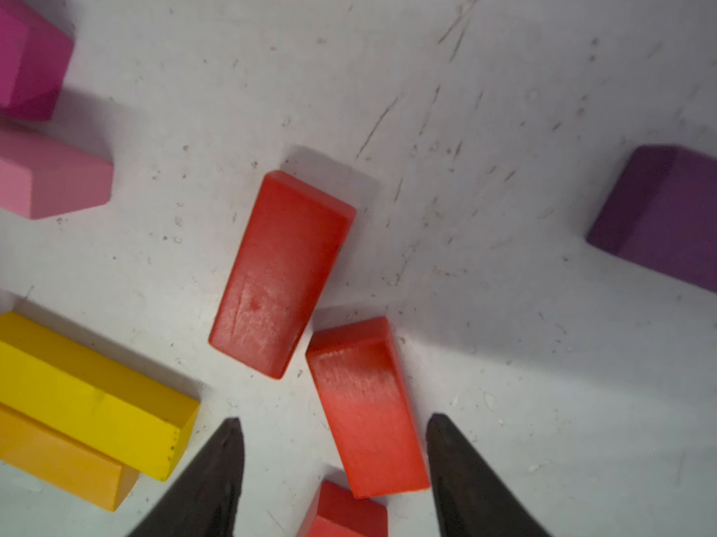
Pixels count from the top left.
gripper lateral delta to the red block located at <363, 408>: right by 1 centimetre
